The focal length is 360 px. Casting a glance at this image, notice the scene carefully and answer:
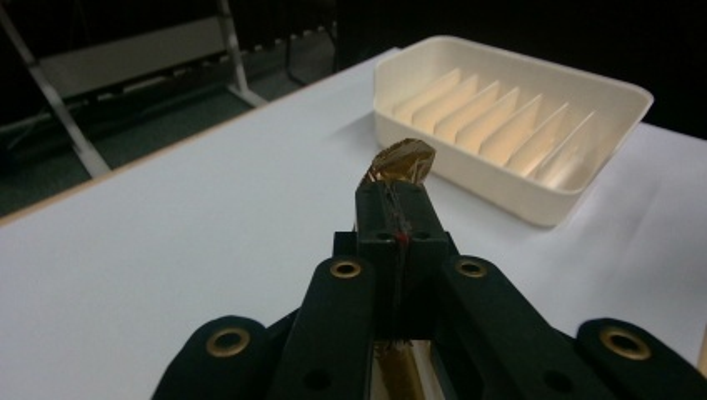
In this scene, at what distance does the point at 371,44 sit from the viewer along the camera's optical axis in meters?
1.372

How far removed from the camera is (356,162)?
0.400 meters

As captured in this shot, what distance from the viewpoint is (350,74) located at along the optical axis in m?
0.573

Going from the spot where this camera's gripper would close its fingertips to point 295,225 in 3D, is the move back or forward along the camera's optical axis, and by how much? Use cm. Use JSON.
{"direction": "forward", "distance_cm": 21.8}

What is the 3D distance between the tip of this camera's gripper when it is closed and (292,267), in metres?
0.199

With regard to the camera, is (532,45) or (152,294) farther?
(532,45)

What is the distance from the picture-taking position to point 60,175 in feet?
4.627

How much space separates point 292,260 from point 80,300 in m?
0.162

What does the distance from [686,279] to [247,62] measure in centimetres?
212.8

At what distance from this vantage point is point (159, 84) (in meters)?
1.854

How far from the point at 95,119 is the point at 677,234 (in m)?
1.978

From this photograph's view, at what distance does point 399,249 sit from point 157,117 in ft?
5.984

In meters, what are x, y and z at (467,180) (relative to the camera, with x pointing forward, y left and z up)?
(0.346, -0.111, 0.018)

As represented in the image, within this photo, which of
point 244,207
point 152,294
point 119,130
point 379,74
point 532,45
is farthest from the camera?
point 119,130

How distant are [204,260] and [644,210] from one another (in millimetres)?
405

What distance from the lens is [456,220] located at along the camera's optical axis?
334mm

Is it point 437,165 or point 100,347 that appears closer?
point 100,347

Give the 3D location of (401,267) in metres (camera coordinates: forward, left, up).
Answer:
(0.079, -0.011, -0.015)

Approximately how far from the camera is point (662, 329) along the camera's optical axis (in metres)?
0.253

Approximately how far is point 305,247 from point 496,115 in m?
0.232

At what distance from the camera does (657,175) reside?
37.9 cm

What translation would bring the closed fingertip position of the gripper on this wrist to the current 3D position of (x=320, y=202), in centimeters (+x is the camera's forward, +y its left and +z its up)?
(24.0, 4.1, 0.4)

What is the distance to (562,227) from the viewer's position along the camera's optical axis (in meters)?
0.326

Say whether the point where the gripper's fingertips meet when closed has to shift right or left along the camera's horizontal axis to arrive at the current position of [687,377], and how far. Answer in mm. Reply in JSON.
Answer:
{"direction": "right", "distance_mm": 36}

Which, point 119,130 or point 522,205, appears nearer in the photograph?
point 522,205

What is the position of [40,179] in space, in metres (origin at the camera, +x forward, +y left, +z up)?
(1.392, 1.210, 0.079)

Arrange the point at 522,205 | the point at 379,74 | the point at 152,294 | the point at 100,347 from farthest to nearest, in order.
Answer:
1. the point at 379,74
2. the point at 522,205
3. the point at 152,294
4. the point at 100,347
